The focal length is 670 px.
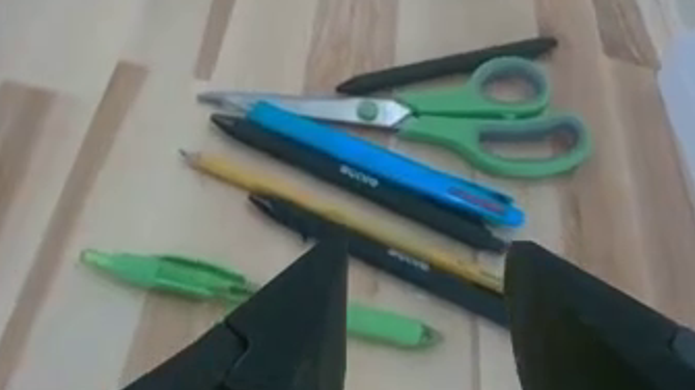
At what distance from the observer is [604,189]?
0.341 metres

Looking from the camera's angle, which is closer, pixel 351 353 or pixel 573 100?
pixel 351 353

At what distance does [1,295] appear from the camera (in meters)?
0.248

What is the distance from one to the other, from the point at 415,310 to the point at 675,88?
0.211 metres

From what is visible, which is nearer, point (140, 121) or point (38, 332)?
point (38, 332)

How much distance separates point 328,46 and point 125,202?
0.451 feet

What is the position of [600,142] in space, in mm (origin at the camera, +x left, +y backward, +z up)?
(-137, -360, 29)

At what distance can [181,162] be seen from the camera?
295 millimetres

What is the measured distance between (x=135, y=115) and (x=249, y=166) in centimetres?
5.7

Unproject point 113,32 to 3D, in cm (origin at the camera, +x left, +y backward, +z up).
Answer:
(11.5, -32.8, 8.0)

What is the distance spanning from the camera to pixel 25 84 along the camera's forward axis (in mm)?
300

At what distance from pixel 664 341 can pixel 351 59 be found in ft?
0.974

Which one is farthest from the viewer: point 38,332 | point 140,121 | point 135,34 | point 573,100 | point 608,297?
point 573,100

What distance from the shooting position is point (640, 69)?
1.319ft

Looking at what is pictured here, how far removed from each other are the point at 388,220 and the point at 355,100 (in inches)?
2.64

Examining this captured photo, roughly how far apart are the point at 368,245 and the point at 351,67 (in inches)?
4.33

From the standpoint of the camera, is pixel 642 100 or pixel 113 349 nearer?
pixel 113 349

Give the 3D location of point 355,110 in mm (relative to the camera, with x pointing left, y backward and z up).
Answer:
(-4, -329, 41)

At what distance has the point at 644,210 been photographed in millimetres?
339

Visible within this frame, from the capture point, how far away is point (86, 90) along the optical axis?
1.000ft

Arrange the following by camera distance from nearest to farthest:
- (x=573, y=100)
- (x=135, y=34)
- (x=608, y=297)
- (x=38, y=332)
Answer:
(x=608, y=297), (x=38, y=332), (x=135, y=34), (x=573, y=100)

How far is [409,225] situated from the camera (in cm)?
30.3

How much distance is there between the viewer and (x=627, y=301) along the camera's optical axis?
0.270 ft
